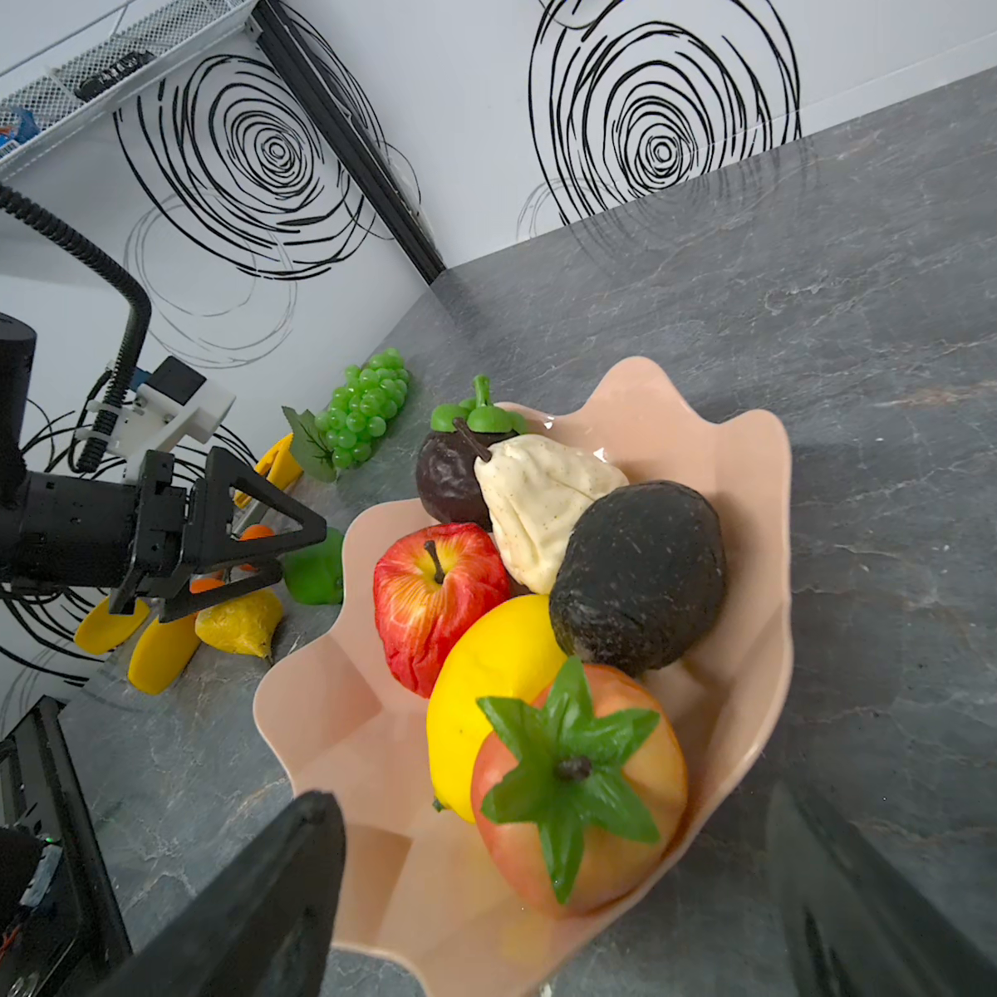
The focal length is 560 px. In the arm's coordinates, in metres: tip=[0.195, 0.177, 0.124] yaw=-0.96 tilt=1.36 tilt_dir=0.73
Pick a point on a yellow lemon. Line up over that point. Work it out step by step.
Yellow lemon: at (507, 659)
Going straight down, the gripper lands at: (758, 968)
Gap right in the image: about -0.051 m
Gap up in the image: about 0.079 m
Image right, in the arm's axes = (cos(yaw), sin(yaw)) = (cos(-0.96), sin(-0.96)) = (0.574, -0.819)
Image up, in the arm's axes = (-sin(yaw), cos(yaw)) = (0.819, 0.574)
Move = gap right * image right + gap up * image up = -0.051 * (0.574, -0.819) + 0.079 * (0.819, 0.574) = (0.035, 0.087) m
New position = tip + move = (0.195, 0.177) + (0.035, 0.087) = (0.230, 0.264) m
Distance to move = sqrt(0.035^2 + 0.087^2) = 0.094 m
Lined up before the move (within 0.02 m)? 0.094 >= 0.02, so no
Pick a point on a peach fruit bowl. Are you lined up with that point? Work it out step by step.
Peach fruit bowl: at (429, 908)
Going straight down, the gripper lands at: (758, 968)
Gap right in the image: about -0.089 m
Gap up in the image: about 0.017 m
Image right, in the arm's axes = (cos(yaw), sin(yaw)) = (cos(-0.96), sin(-0.96)) = (0.574, -0.819)
Image up, in the arm's axes = (-sin(yaw), cos(yaw)) = (0.819, 0.574)
Move = gap right * image right + gap up * image up = -0.089 * (0.574, -0.819) + 0.017 * (0.819, 0.574) = (-0.037, 0.083) m
New position = tip + move = (0.195, 0.177) + (-0.037, 0.083) = (0.158, 0.260) m
Distance to move = sqrt((-0.037)^2 + 0.083^2) = 0.091 m
Lined up (within 0.02 m)? 0.091 >= 0.02, so no
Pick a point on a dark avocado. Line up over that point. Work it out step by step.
Dark avocado: at (640, 583)
Going straight down, the gripper lands at: (758, 968)
Gap right in the image: about 0.009 m, ignoring height (the point only appears left of the landing spot because of the viewpoint)
Gap up in the image: about 0.074 m
Image right, in the arm's axes = (cos(yaw), sin(yaw)) = (cos(-0.96), sin(-0.96)) = (0.574, -0.819)
Image up, in the arm's axes = (-sin(yaw), cos(yaw)) = (0.819, 0.574)
Move = gap right * image right + gap up * image up = 0.009 * (0.574, -0.819) + 0.074 * (0.819, 0.574) = (0.066, 0.035) m
New position = tip + move = (0.195, 0.177) + (0.066, 0.035) = (0.261, 0.212) m
Distance to move = sqrt(0.066^2 + 0.035^2) = 0.075 m
Lined up before the move (within 0.02 m)? 0.075 >= 0.02, so no
